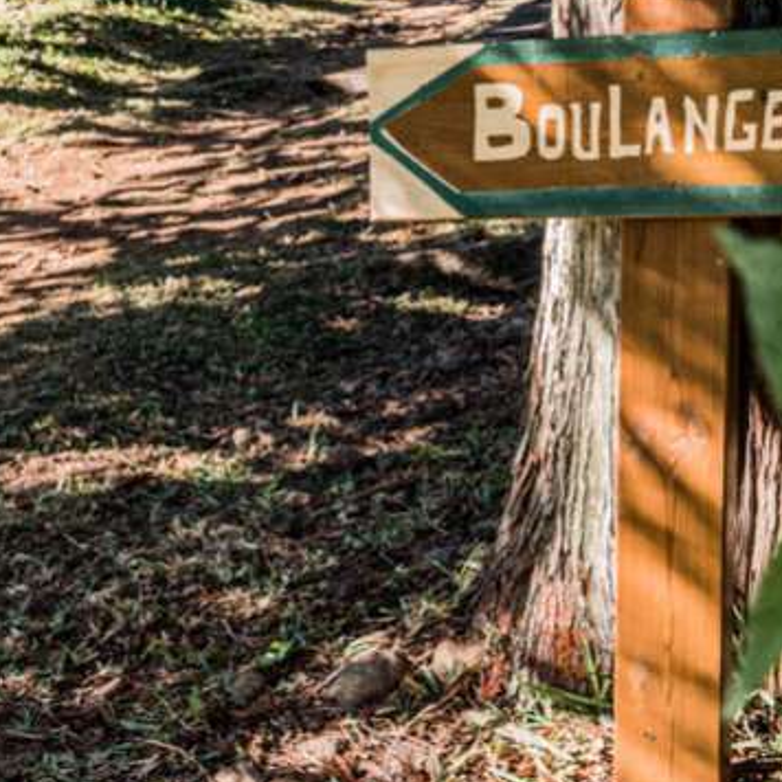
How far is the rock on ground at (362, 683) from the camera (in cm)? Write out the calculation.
Opposite edges: (324, 699), (401, 660)
Physical span: about 16.7 cm
Span in the image = sqrt((401 - 324)^2 + (699 - 660)^2) = 86 px
Focal length: about 1430 px
Depth = focal length * physical span / span in the image = 1430 * 16.7 / 86 = 277.7 cm
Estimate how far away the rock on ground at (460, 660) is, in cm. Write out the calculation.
Opposite edges: (427, 662), (485, 662)
Physical span: about 11.2 cm
Span in the image = 485 - 427 = 58 px
Depth = focal length * physical span / span in the image = 1430 * 11.2 / 58 = 276.1 cm
